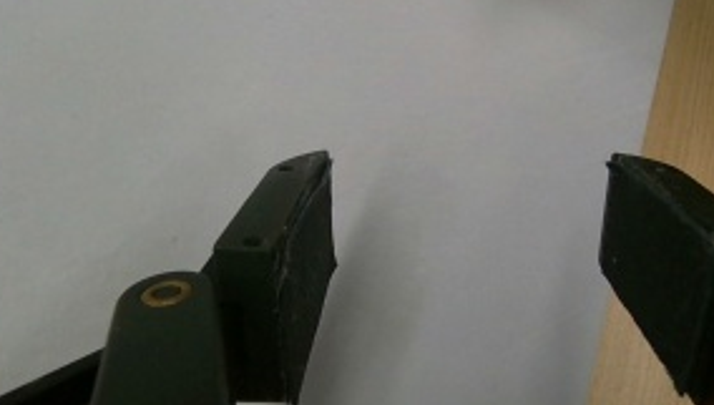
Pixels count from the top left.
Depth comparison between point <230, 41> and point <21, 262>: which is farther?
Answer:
Point <230, 41>.
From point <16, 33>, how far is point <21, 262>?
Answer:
6.4 cm.
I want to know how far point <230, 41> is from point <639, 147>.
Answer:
13.2 cm.
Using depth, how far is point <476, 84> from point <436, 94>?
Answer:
1.4 cm.
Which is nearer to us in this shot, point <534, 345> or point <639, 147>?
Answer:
Point <534, 345>.
